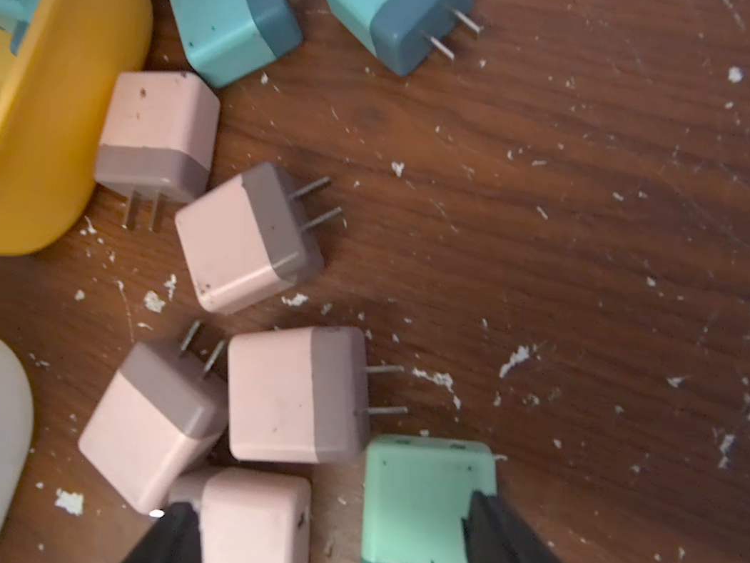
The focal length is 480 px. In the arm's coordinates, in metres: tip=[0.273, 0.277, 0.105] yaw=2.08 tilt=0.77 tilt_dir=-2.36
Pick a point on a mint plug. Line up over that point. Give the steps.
Mint plug: pixel (420, 515)
Where the gripper would land: (370, 477)
Offset right in the image ≈ 0.016 m
Offset up in the image ≈ -0.010 m
Image right, in the arm's axes = (cos(yaw), sin(yaw)) = (cos(2.08), sin(2.08)) = (-0.487, 0.873)
Image up, in the arm's axes = (-sin(yaw), cos(yaw)) = (-0.873, -0.487)
Move = offset right · image right + offset up · image up = 0.016 · (-0.487, 0.873) + (-0.010) · (-0.873, -0.487) = (0.001, 0.019) m
Target = tip + move = (0.273, 0.277) + (0.001, 0.019) = (0.274, 0.296) m
Length of the move = √(0.001² + 0.019²) = 0.019 m
Lined up before the move (within 0.02 m)? 0.019 < 0.02, so yes
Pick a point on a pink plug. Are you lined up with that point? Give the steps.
Pink plug: pixel (257, 544)
Where the gripper would land: (370, 477)
Offset right in the image ≈ -0.039 m
Offset up in the image ≈ -0.022 m
Image right, in the arm's axes = (cos(yaw), sin(yaw)) = (cos(2.08), sin(2.08)) = (-0.487, 0.873)
Image up, in the arm's axes = (-sin(yaw), cos(yaw)) = (-0.873, -0.487)
Move = offset right · image right + offset up · image up = -0.039 · (-0.487, 0.873) + (-0.022) · (-0.873, -0.487) = (0.038, -0.023) m
Target = tip + move = (0.273, 0.277) + (0.038, -0.023) = (0.311, 0.254) m
Length of the move = √(0.038² + (-0.023)²) = 0.044 m
Lined up (within 0.02 m)? 0.044 ≥ 0.02, so no
